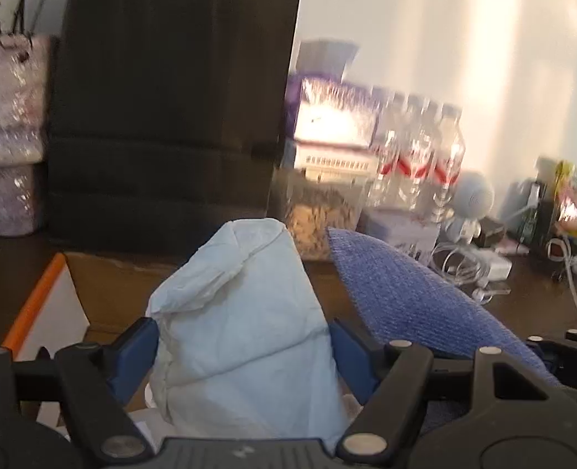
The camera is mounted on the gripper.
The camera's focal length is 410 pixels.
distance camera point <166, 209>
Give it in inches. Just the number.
17.9
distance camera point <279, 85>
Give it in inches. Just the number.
16.8
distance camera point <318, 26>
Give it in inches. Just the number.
20.5
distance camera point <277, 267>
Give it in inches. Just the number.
6.4
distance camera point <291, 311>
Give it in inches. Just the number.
6.0
